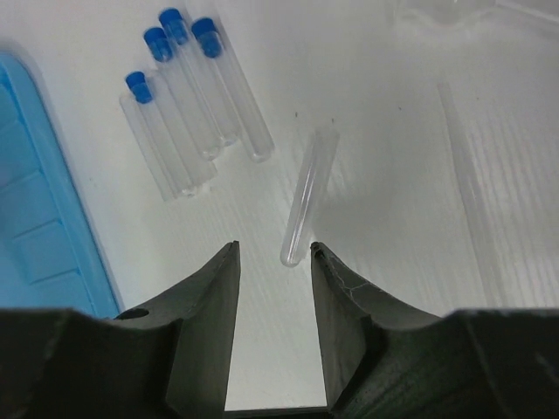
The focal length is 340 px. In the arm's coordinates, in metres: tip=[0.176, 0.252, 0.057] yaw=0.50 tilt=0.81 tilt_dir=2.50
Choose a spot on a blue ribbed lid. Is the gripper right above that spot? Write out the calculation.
Blue ribbed lid: pixel (136, 83)
Going straight down, the gripper lands at: (310, 227)
Offset right in the image ≈ -0.109 m
Offset up in the image ≈ 0.084 m
Image right, in the arm's axes = (cos(yaw), sin(yaw)) = (cos(0.50), sin(0.50)) = (0.878, 0.479)
Image up, in the arm's axes = (-sin(yaw), cos(yaw)) = (-0.479, 0.878)
Move = offset right × image right + offset up × image up = -0.109 × (0.878, 0.479) + 0.084 × (-0.479, 0.878) = (-0.136, 0.022) m
Goal = tip + move = (0.176, 0.252) + (-0.136, 0.022) = (0.040, 0.274) m
Distance to move = √((-0.136)² + 0.022²) = 0.138 m
Lined up (within 0.02 m)? 0.138 ≥ 0.02, so no
